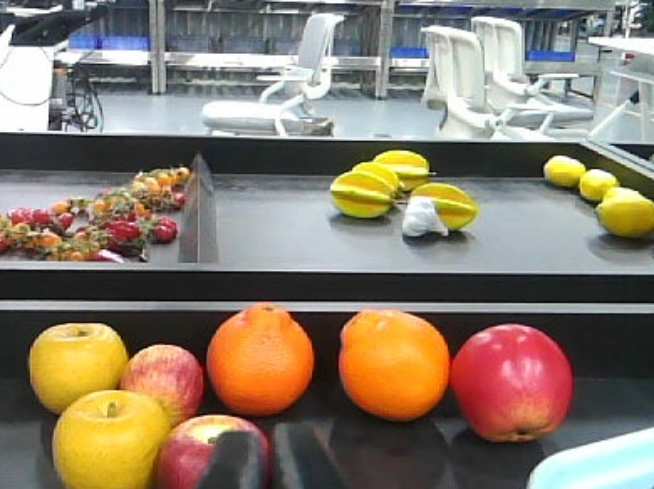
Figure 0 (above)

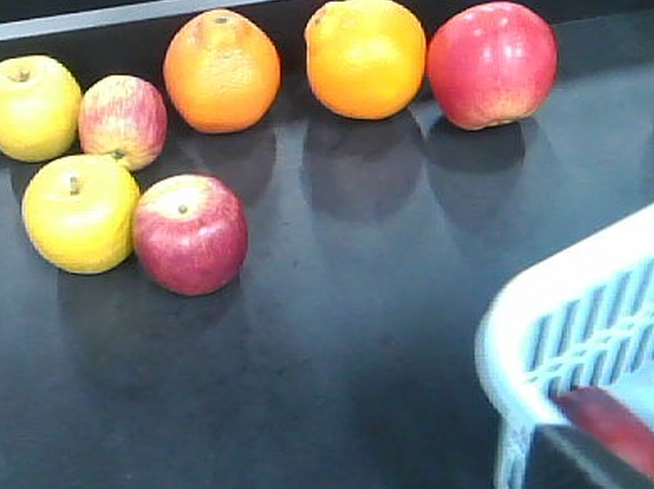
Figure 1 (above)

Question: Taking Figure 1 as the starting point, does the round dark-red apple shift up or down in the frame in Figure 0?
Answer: down

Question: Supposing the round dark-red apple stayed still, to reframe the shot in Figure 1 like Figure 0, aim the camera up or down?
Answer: up

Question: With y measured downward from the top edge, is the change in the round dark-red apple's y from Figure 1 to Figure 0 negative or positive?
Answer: positive

